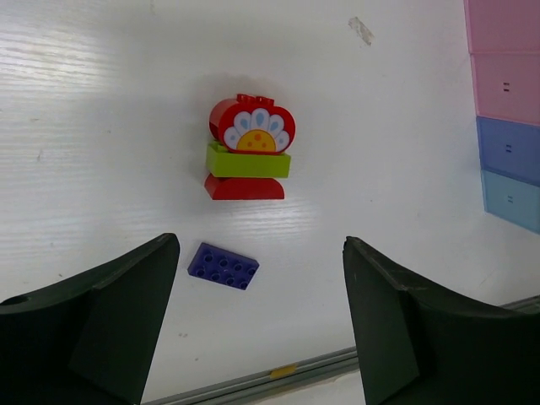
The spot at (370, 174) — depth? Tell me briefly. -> 354 millimetres from the camera.
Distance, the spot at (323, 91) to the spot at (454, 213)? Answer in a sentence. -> They're about 265 millimetres apart.
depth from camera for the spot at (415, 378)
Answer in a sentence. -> The spot at (415, 378) sits about 71 millimetres away.
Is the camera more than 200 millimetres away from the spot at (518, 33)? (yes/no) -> yes
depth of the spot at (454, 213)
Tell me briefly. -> Maybe 435 millimetres.
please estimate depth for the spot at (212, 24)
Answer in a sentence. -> The camera is 243 millimetres from the spot at (212, 24).
